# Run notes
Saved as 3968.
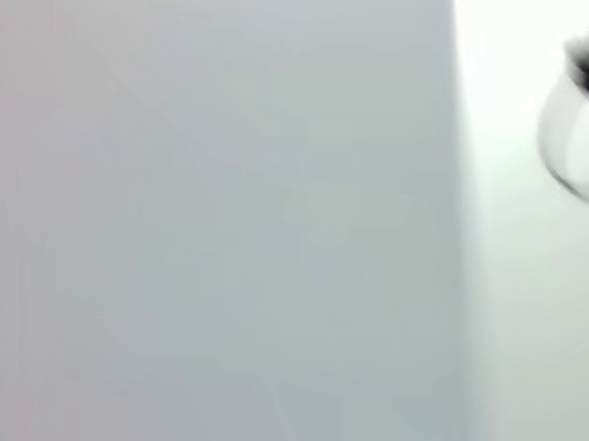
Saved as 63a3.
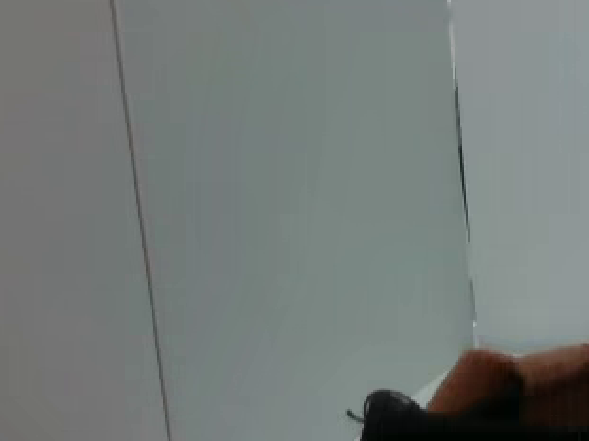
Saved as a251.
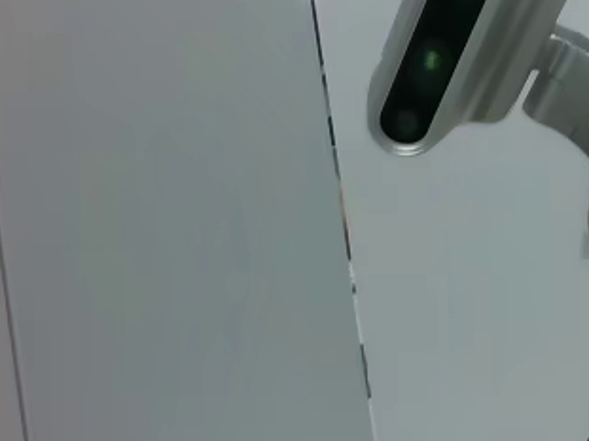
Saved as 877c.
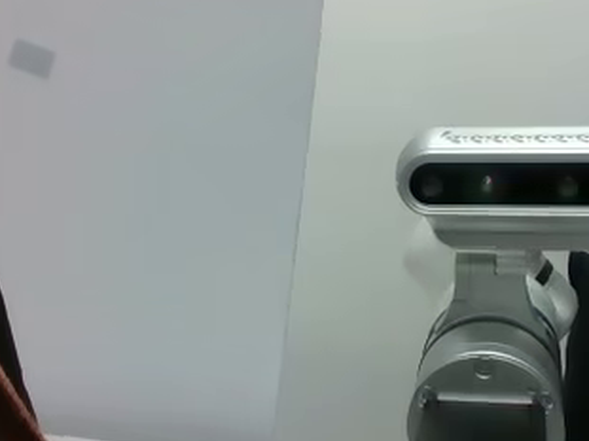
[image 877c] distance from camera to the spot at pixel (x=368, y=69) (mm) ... 1839
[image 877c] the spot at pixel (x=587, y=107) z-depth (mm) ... 1832
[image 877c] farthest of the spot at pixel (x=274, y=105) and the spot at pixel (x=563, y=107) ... spot at pixel (x=563, y=107)
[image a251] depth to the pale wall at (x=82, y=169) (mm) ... 640
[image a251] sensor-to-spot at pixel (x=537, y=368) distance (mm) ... 876
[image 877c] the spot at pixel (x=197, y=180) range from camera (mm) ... 836
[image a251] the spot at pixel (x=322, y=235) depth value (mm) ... 896
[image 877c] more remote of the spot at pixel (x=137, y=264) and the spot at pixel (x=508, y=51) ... spot at pixel (x=508, y=51)
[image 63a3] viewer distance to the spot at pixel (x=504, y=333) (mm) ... 928
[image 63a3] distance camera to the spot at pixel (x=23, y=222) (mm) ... 504
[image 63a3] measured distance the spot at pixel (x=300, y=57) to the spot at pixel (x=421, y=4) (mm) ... 185
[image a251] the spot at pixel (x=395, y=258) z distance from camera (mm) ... 918
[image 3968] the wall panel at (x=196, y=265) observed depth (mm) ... 908
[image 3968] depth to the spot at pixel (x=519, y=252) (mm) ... 1875
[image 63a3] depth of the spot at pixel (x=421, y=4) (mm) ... 854
